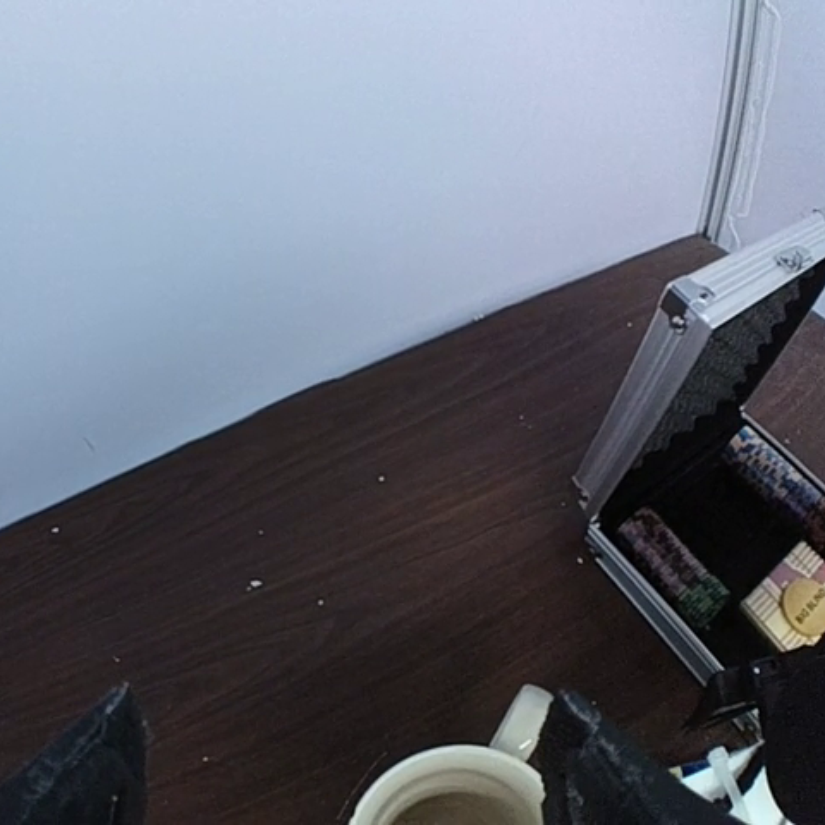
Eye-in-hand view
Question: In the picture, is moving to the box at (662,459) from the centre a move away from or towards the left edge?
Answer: away from

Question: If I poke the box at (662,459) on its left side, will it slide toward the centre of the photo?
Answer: no

